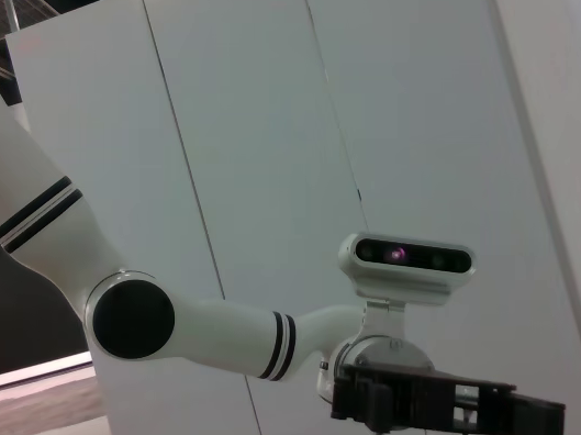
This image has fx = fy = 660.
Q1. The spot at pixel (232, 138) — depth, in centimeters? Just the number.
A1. 139

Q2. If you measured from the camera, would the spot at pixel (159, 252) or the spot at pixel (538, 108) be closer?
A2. spot at pixel (538, 108)

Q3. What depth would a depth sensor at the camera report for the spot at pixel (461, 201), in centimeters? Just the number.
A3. 131

